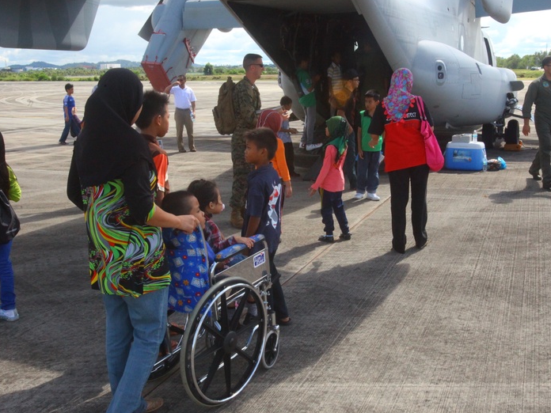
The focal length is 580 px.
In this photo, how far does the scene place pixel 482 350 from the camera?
372 centimetres

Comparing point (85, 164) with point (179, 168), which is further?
point (179, 168)

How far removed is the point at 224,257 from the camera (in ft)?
10.5

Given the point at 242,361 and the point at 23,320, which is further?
the point at 23,320

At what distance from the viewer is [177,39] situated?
14.9 meters

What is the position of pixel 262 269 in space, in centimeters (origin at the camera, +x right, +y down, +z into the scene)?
(-8, 37, 341)

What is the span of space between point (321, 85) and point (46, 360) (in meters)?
8.36

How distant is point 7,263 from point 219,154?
857 cm

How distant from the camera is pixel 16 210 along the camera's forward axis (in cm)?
800

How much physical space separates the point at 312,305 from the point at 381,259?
128 cm

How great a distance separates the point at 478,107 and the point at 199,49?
26.9ft

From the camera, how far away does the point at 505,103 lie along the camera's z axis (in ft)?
38.9

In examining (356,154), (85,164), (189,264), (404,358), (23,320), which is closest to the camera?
(85,164)

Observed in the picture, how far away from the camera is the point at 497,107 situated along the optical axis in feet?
37.2

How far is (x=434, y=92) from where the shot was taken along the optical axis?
9656 mm

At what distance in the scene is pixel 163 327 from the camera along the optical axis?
2852 mm

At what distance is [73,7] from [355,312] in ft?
16.6

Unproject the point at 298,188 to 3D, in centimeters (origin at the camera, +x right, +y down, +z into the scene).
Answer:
(36, -28, 908)

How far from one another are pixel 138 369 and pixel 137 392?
4.5 inches

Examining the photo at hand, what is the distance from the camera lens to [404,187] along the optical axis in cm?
578

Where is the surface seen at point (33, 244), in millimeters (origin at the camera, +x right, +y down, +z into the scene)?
(-2689, 415, 6491)

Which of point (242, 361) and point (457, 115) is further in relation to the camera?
point (457, 115)

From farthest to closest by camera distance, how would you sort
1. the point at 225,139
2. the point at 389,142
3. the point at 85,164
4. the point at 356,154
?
the point at 225,139 → the point at 356,154 → the point at 389,142 → the point at 85,164
